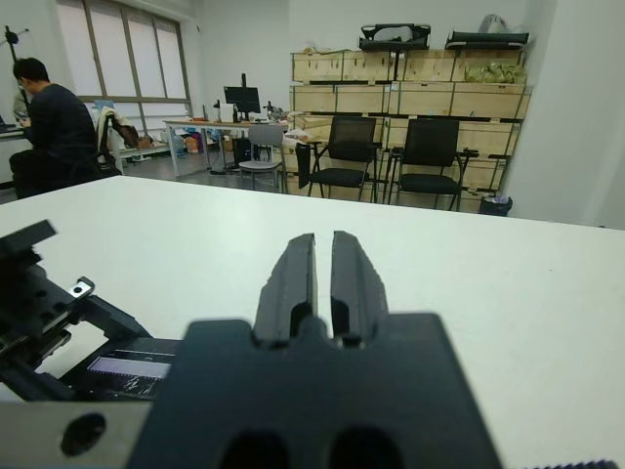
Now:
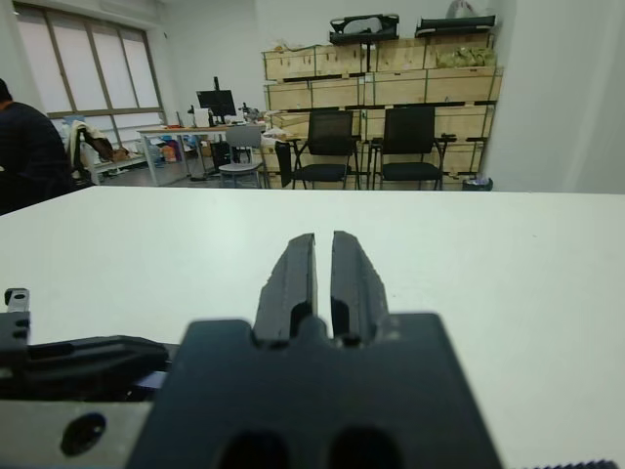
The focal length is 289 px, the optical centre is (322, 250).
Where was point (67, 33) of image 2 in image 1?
[104, 19]
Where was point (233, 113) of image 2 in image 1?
[258, 111]
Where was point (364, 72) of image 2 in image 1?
[391, 80]
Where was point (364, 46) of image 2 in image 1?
[393, 54]
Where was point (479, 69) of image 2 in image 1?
[508, 86]
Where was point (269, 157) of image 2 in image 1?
[288, 157]
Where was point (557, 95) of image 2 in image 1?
[585, 119]
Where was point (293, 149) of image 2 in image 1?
[313, 151]
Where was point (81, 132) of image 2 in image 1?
[109, 118]
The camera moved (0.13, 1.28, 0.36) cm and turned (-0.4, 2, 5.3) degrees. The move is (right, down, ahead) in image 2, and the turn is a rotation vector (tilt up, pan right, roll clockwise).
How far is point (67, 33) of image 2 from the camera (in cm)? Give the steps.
In image 1: (104, 19)
Lens distortion: too large to triangulate
Estimated depth ≈ 359.6 cm
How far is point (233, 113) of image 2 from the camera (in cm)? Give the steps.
In image 1: (258, 111)
Lens distortion: small
With the camera's turn undone = (258, 111) rotated by (0.4, -2, -5.3) degrees = (234, 114)
Disparity in x = 234 - 233 = 1 px, too small to triangulate
Estimated depth ≈ 392.9 cm
